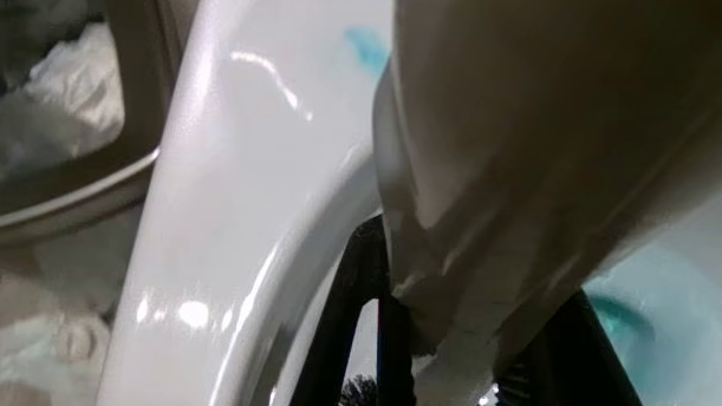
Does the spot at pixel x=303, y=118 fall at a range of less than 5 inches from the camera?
No

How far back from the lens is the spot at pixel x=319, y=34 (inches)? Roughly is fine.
Maybe 11 inches.

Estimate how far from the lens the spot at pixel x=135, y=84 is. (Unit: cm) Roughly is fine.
Around 41 centimetres.

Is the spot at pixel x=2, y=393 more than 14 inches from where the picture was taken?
Yes

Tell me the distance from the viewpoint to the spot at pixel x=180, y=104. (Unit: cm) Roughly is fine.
Close to 27 centimetres.

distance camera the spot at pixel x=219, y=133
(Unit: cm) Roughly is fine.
Roughly 26 centimetres.

